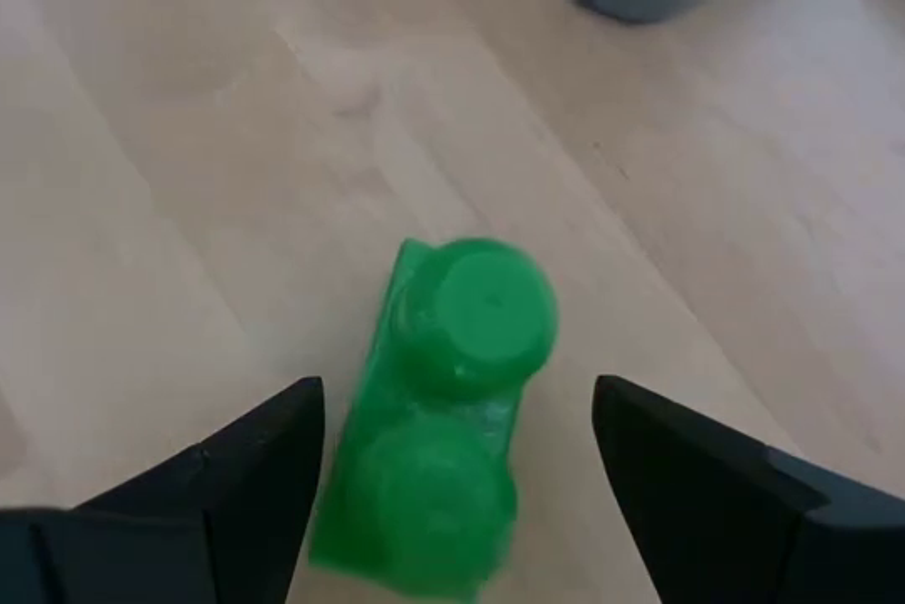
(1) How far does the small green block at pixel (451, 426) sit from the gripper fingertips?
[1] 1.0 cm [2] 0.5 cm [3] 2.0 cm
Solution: [3] 2.0 cm
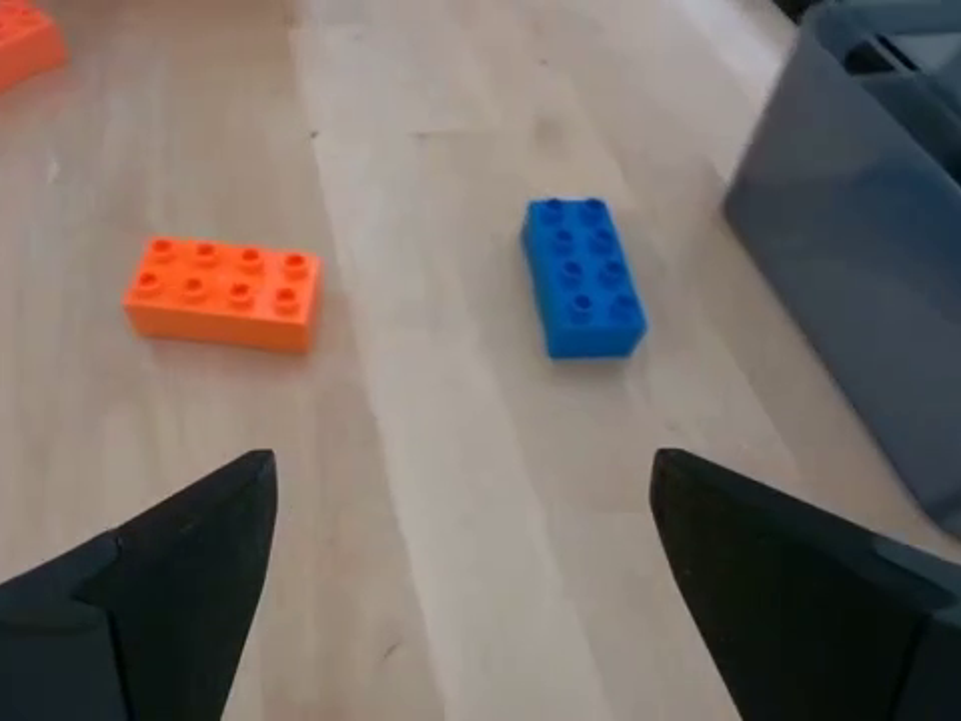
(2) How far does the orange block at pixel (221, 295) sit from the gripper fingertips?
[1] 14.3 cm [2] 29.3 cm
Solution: [1] 14.3 cm
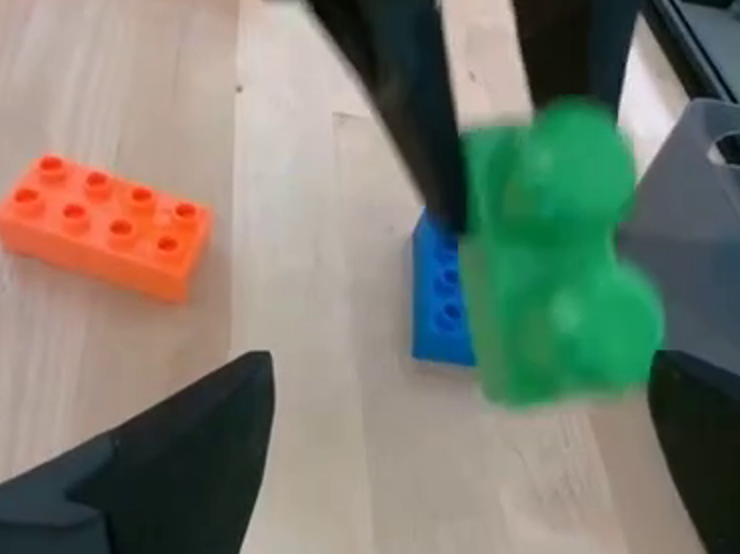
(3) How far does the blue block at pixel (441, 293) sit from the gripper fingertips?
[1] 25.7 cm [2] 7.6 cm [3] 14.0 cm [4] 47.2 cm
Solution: [3] 14.0 cm
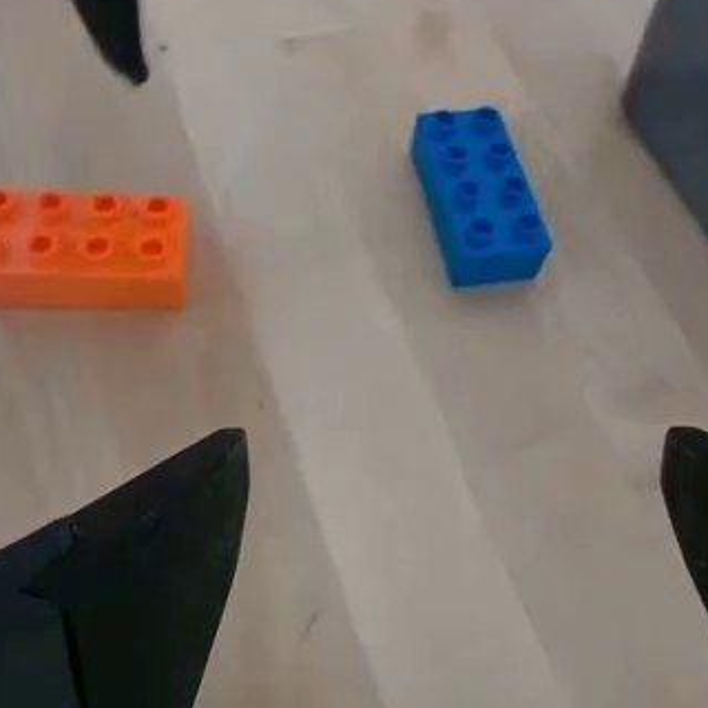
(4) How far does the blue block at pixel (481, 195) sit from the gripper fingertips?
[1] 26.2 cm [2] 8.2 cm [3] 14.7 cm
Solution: [3] 14.7 cm
